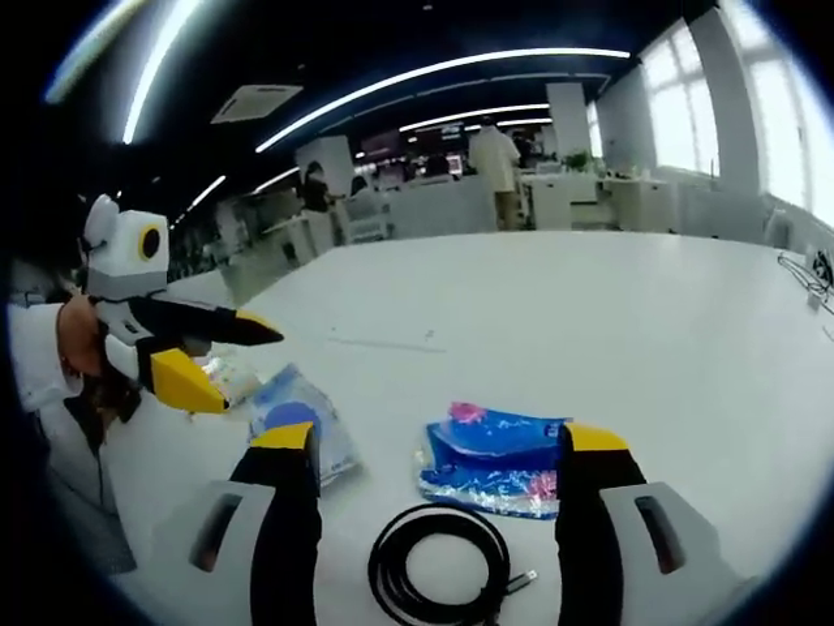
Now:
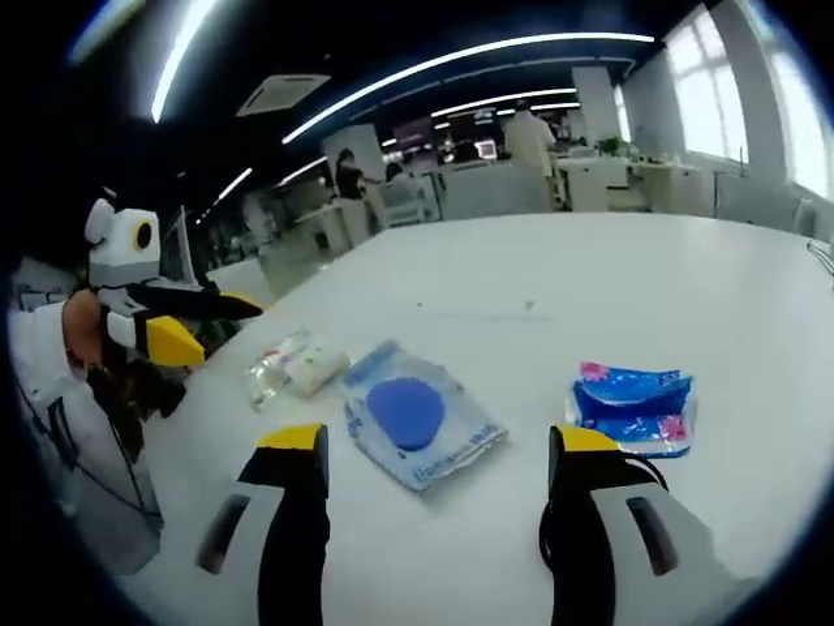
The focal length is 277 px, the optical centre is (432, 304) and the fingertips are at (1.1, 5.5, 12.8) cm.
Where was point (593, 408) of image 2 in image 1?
[452, 454]
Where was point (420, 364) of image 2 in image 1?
[311, 390]
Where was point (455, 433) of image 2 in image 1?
[325, 459]
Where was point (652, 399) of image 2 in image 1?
[516, 454]
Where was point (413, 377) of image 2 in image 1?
[304, 403]
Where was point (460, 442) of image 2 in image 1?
[324, 467]
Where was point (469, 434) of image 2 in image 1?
[333, 462]
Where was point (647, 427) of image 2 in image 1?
[510, 482]
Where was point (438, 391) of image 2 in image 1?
[320, 418]
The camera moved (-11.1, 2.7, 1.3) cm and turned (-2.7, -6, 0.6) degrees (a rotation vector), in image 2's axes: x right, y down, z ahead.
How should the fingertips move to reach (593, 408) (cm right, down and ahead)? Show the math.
In image 1: (452, 454)
Lens distortion: too large to triangulate
Estimated depth ≈ 21.2 cm
Right of the camera ≈ 15.0 cm
Down from the camera ≈ 9.7 cm
From the fingertips = (right, down, depth) − fingertips = (15.0, 9.7, 21.2) − (1.1, 5.5, 12.8) = (13.9, 4.2, 8.4) cm
Between the fingers? no
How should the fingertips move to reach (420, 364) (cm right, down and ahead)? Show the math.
In image 1: (311, 390)
Lens distortion: too large to triangulate
Estimated depth ≈ 34.3 cm
Right of the camera ≈ -1.5 cm
Down from the camera ≈ 7.6 cm
From the fingertips = (right, down, depth) − fingertips = (-1.5, 7.6, 34.3) − (1.1, 5.5, 12.8) = (-2.6, 2.1, 21.5) cm
Between the fingers? no
